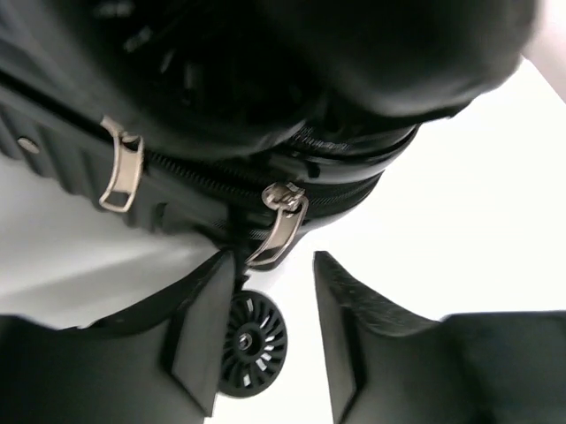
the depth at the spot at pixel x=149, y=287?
207mm.
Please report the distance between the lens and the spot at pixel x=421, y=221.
306mm.
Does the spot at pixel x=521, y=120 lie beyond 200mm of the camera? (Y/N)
Y.
